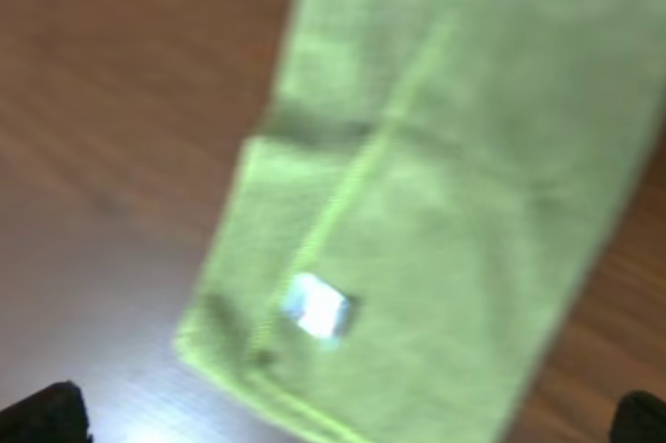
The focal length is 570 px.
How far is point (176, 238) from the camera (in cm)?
29.9
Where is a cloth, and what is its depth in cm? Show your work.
Location: (444, 153)
Opposite edges: (267, 110), (612, 224)
Span in pixels = sqrt((612 - 267)**2 + (224 - 110)**2) = 363 px
Actual span ~ 18.2 cm
Depth = focal length * actual span / span in pixels = 570 * 18.2 / 363 = 28.6 cm
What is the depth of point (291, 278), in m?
0.290
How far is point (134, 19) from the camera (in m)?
0.308
